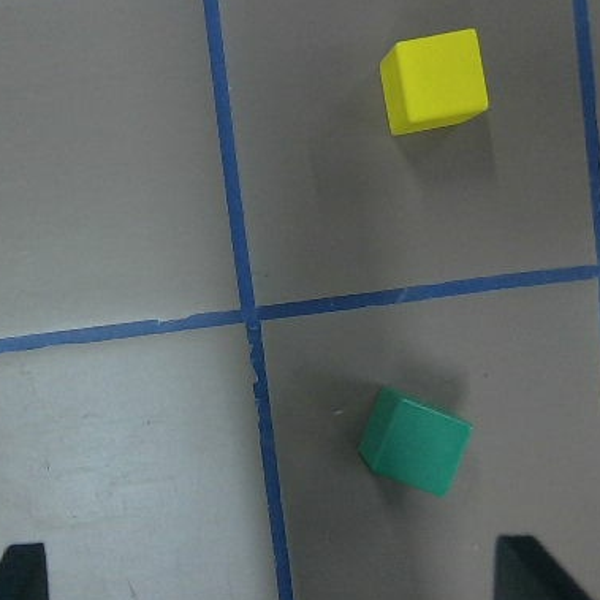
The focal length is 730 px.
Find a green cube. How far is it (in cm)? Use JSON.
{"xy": [413, 440], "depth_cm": 45.2}
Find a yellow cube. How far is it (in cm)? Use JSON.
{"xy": [431, 75], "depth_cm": 44.5}
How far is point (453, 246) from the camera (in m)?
0.498
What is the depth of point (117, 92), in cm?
49.3
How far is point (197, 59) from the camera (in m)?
0.492
